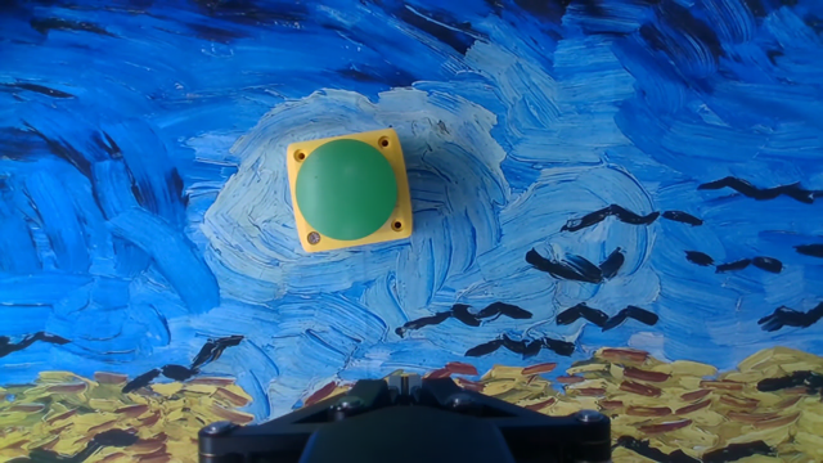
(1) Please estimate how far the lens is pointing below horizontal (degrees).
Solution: 90 degrees.
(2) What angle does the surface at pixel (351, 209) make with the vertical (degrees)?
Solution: 77 degrees.
